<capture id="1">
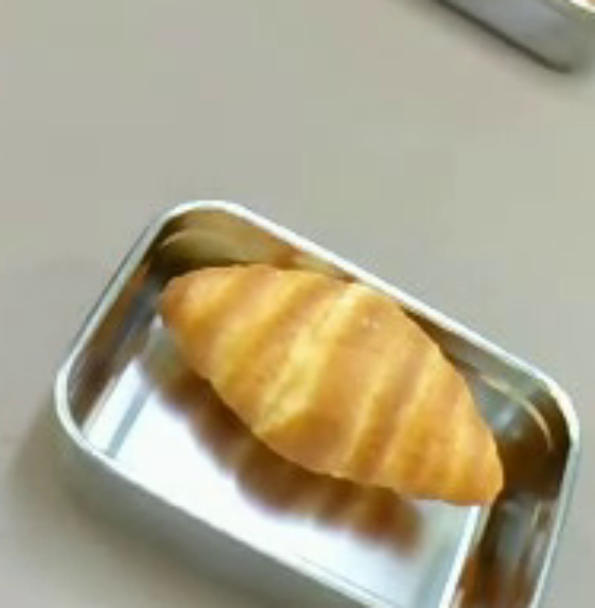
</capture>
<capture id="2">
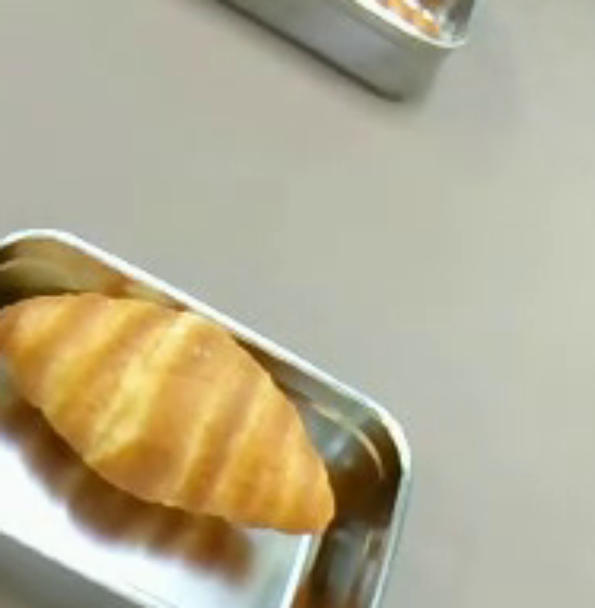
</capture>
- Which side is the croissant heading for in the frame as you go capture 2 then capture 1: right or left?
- right
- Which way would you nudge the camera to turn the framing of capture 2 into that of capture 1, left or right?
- left
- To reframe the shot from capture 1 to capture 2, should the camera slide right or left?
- right
